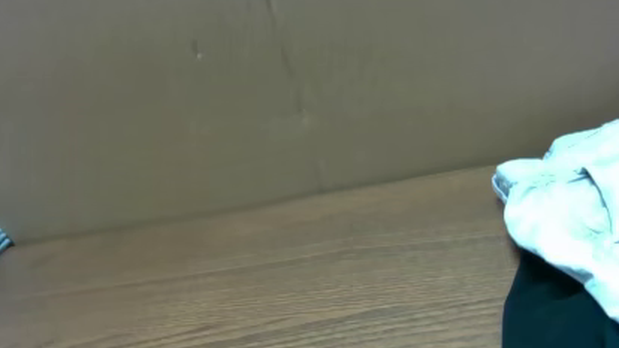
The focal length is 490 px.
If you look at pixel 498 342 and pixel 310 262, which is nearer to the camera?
pixel 498 342

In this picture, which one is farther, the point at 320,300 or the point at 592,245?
the point at 320,300

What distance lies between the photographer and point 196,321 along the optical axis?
451 millimetres

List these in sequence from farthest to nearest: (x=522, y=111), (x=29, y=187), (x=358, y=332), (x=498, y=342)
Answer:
(x=29, y=187)
(x=522, y=111)
(x=358, y=332)
(x=498, y=342)

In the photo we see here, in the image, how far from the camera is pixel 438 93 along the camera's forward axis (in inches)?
22.61

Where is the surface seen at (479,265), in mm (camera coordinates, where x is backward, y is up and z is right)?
(-423, -80, 149)

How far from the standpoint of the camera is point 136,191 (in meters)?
0.694

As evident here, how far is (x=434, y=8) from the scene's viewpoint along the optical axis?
1.740 feet

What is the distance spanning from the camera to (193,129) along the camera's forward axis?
633 mm

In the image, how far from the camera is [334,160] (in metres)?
0.632

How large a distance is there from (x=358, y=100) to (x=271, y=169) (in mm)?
148

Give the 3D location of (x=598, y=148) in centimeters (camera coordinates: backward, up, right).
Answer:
(-47.5, 2.4, 28.0)

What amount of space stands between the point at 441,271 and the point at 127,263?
397 mm

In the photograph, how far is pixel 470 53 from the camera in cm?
54.8

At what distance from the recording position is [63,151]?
26.62 inches

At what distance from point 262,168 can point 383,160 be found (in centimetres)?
15.9

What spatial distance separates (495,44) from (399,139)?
0.492ft

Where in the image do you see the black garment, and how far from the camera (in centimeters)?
(561, 321), 31.6 centimeters
